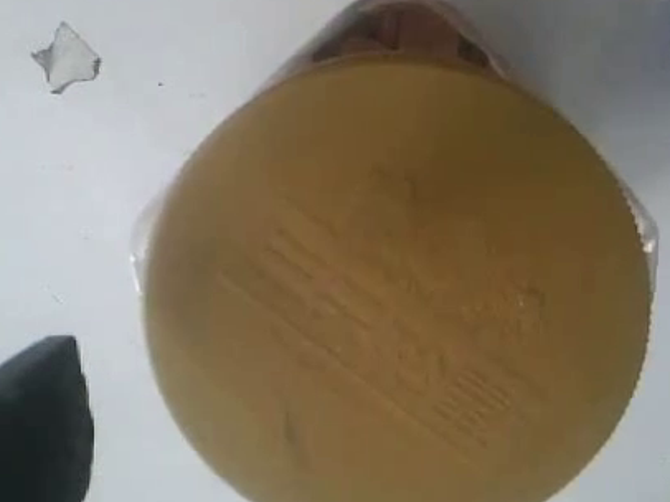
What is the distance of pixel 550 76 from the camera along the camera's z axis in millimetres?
285

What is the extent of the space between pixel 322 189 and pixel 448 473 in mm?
59

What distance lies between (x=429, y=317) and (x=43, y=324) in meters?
0.220

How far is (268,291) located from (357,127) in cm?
3.4

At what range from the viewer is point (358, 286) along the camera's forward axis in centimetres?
14.8

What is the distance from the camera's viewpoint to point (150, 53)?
296 mm

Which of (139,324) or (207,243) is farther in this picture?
(139,324)

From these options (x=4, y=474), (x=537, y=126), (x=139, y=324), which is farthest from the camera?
(x=139, y=324)

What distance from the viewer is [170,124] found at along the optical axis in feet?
0.992

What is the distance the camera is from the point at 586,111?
287mm

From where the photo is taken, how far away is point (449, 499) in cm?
15.8

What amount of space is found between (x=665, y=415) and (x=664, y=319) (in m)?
0.038

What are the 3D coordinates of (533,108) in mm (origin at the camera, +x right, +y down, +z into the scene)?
(35, -25, 139)

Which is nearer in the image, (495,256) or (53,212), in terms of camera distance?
(495,256)

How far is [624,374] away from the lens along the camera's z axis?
0.491ft

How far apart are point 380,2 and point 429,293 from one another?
6.40 inches

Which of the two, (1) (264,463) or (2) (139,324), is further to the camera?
(2) (139,324)

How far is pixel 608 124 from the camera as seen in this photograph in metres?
0.288

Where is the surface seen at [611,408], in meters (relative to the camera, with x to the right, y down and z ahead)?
(0.051, 0.029, 0.151)

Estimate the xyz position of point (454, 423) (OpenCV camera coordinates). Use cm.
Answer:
(2.2, 3.2, 15.4)

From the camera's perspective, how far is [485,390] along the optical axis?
0.152 m

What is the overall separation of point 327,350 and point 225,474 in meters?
0.031

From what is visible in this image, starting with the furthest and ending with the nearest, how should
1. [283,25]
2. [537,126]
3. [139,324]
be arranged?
[139,324]
[283,25]
[537,126]
